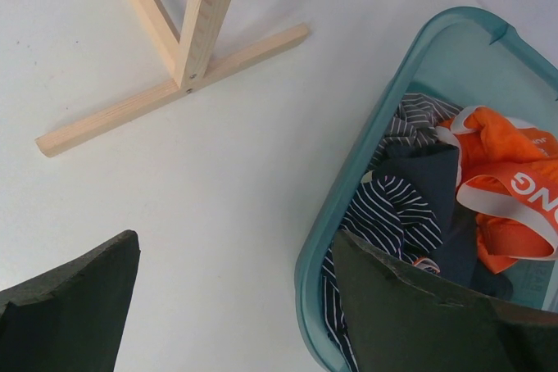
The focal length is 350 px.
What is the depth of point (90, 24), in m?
0.318
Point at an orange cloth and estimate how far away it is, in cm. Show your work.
Pixel: (522, 171)
Endpoints: (503, 116), (544, 259)
Apparent span = √((544 − 503)² + (259 − 116)²) = 149 px
Physical span ≈ 13.5 cm
Depth = focal length × physical span ÷ apparent span = 350 × 13.5 ÷ 149 = 31.7 cm
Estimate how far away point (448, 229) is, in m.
0.325
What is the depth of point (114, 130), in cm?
31.5
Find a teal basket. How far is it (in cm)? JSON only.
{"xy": [469, 65], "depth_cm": 36.7}
